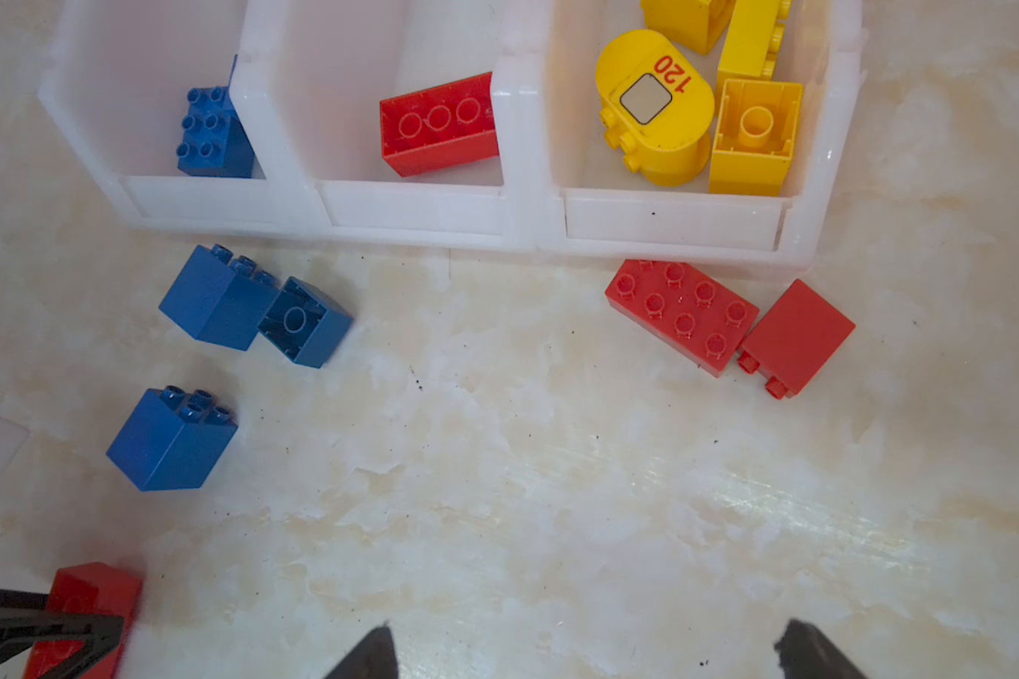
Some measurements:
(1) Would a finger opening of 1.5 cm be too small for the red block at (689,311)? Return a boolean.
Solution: True
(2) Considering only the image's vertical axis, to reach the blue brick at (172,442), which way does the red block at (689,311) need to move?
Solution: down
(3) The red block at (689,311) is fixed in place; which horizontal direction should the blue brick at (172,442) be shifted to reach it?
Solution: right
